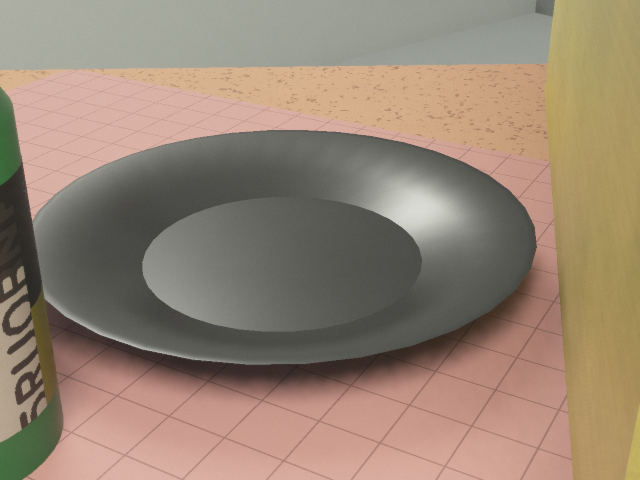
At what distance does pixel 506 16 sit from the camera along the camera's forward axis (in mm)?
4269

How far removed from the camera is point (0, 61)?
2807 mm

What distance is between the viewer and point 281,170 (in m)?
0.399

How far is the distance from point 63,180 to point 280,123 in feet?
0.388

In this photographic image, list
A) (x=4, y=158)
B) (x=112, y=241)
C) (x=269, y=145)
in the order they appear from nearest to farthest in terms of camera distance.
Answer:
1. (x=4, y=158)
2. (x=112, y=241)
3. (x=269, y=145)

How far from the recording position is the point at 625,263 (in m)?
0.189

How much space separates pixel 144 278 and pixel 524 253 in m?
0.132

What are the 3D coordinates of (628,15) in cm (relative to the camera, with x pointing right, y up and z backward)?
(7.2, 5.2, -21.6)

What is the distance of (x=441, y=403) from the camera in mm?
272

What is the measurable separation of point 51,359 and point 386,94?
312 mm

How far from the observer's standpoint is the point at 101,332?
27.2 cm

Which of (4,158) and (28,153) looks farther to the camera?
(28,153)

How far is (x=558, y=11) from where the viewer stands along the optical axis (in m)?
0.463

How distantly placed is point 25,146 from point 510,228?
245mm

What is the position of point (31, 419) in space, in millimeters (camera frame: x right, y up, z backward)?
(-75, -47, -241)

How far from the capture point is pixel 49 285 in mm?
297

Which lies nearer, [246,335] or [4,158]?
[4,158]
